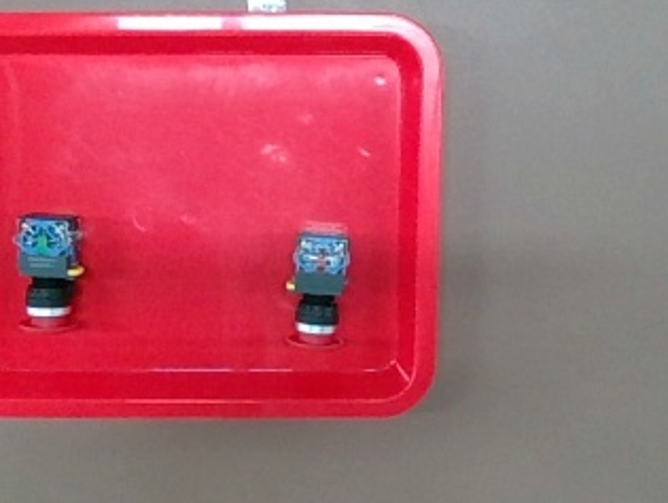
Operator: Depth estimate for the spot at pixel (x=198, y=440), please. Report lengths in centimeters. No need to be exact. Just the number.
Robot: 58
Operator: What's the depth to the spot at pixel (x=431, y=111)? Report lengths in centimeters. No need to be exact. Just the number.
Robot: 52
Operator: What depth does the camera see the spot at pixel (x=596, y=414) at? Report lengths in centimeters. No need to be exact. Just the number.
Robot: 59
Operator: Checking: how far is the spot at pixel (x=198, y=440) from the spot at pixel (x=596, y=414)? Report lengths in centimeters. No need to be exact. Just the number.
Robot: 29
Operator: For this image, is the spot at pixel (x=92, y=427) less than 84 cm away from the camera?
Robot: Yes.
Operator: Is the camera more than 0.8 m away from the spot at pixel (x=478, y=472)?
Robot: No.
